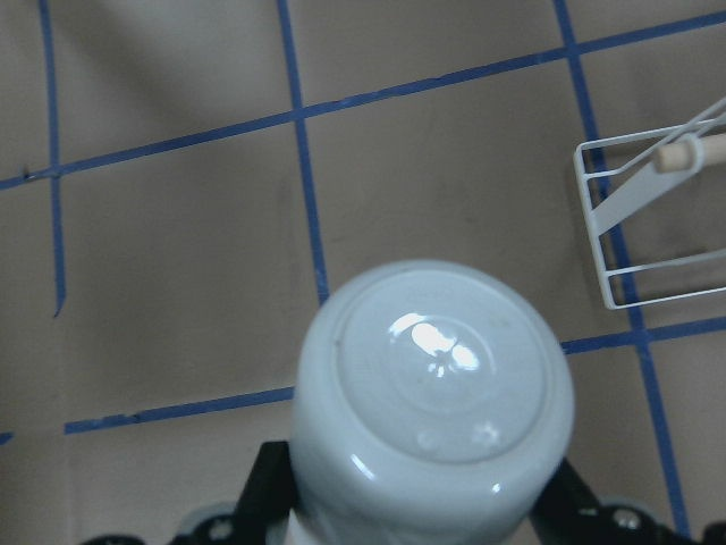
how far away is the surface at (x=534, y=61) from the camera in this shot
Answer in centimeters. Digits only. 43.9
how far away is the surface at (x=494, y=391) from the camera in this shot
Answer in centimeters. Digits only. 10.9
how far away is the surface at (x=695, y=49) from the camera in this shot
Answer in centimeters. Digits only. 41.8
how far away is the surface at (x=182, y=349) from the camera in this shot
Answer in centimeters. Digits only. 45.9
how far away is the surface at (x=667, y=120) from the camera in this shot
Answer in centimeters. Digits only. 41.5
